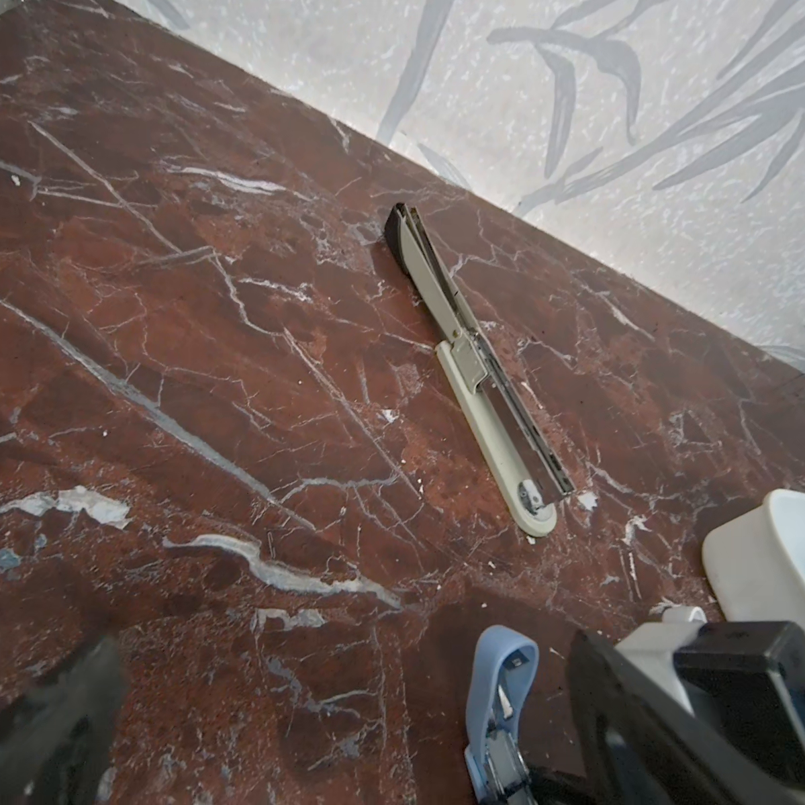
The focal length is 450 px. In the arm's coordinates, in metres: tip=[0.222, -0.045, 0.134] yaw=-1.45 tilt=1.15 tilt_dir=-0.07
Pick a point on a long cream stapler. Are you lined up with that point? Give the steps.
Long cream stapler: at (474, 363)
Going straight down, the gripper lands at: (212, 715)
Gap right in the image ≈ 0.156 m
Gap up in the image ≈ 0.211 m
Image right, in the arm's axes = (cos(yaw), sin(yaw)) = (cos(-1.45), sin(-1.45)) = (0.121, -0.993)
Image up, in the arm's axes = (-sin(yaw), cos(yaw)) = (0.993, 0.121)
Move = gap right × image right + gap up × image up = 0.156 × (0.121, -0.993) + 0.211 × (0.993, 0.121) = (0.228, -0.129) m
Target = tip + move = (0.222, -0.045) + (0.228, -0.129) = (0.450, -0.174) m
Length of the move = √(0.228² + (-0.129)²) = 0.262 m
Lined up (within 0.02 m)? 0.262 ≥ 0.02, so no
